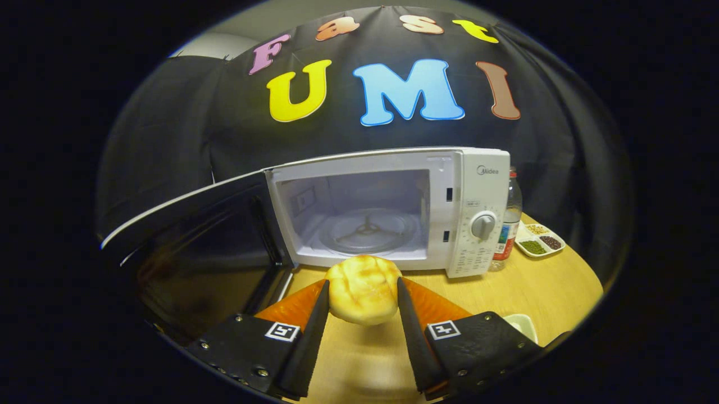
How far is the bun @ (x=364, y=289) from where the picture was taken, in cm?

12.4 centimetres.

The plastic bottle @ (x=510, y=224) is how far from the camera, in cm?

22.9 centimetres.

How far is the control knob @ (x=482, y=225) from where the picture was taken, in cm?

21.3 centimetres.

What's the straight distance from the bun @ (x=364, y=289) over to point (x=338, y=249), in cm?

21.8 centimetres.

